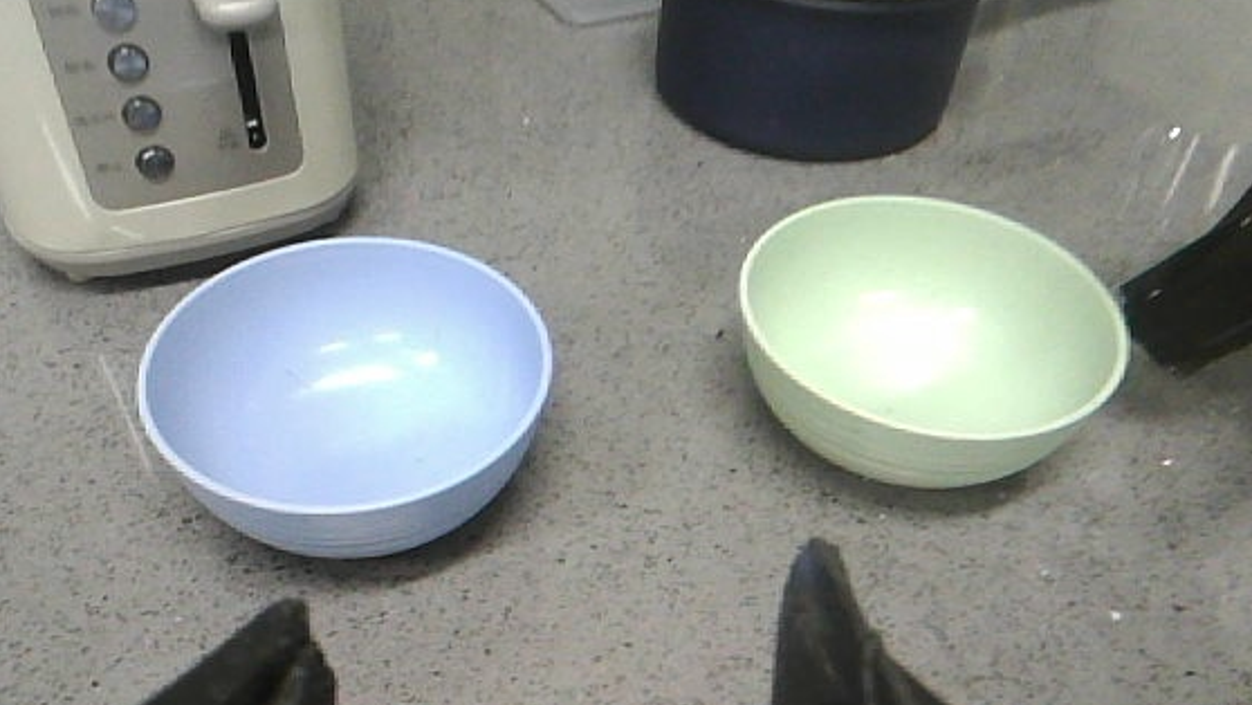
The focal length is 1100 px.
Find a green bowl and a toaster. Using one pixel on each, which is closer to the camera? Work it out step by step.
Green bowl: pixel (934, 342), depth ≈ 45.4 cm
Toaster: pixel (151, 93), depth ≈ 40.9 cm
Compare the depths: 40.9 < 45.4
Answer: toaster
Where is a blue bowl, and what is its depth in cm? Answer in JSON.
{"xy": [344, 391], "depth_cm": 41.5}
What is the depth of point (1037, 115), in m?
0.598
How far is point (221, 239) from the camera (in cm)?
46.2
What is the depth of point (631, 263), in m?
0.497
